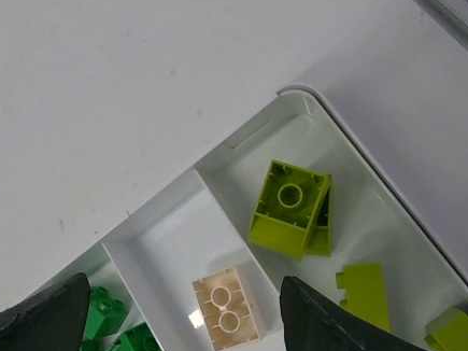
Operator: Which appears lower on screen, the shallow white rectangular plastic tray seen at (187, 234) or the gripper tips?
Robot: The gripper tips
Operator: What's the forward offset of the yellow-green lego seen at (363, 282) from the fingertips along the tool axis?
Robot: ~42 mm
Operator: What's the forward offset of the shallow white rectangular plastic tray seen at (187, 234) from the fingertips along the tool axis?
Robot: ~108 mm
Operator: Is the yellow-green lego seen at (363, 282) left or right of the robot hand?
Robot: Right
